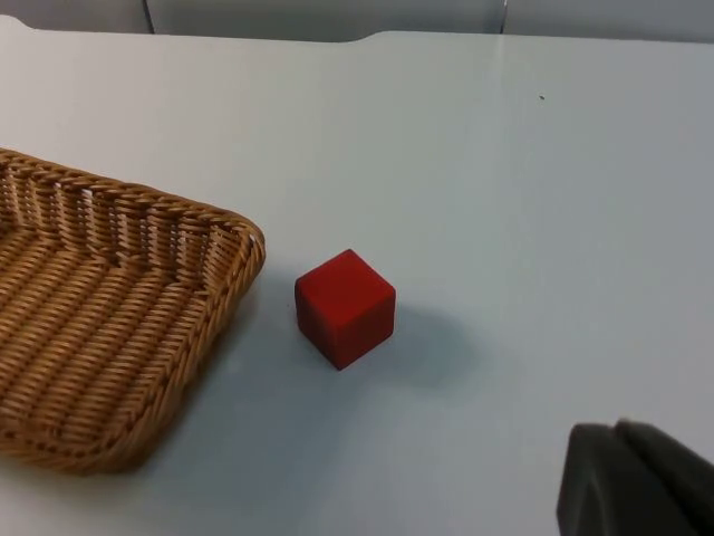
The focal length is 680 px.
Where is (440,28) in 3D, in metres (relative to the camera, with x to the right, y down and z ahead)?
(0.099, -0.305, 0.806)

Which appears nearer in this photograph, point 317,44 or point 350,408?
point 350,408

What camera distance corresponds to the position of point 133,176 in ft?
1.98

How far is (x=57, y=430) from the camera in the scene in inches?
16.71

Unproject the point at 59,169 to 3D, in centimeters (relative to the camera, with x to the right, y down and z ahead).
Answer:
(-22.0, -8.8, 50.9)

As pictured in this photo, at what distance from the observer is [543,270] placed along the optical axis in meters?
0.53

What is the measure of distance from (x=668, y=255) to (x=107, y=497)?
444mm

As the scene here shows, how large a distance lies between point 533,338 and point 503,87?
32.0cm

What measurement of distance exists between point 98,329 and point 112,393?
0.06 meters

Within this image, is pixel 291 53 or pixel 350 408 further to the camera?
pixel 291 53

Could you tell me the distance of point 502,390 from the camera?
1.508ft

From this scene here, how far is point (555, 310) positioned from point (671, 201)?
0.17 meters

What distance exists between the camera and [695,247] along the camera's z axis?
1.799 feet

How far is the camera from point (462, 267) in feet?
1.75

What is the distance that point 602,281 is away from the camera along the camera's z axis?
20.63 inches

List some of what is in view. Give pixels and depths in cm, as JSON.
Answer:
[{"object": "cube", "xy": [345, 308], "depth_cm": 44.1}]

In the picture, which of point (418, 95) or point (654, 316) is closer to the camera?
point (654, 316)

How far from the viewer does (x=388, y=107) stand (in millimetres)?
674
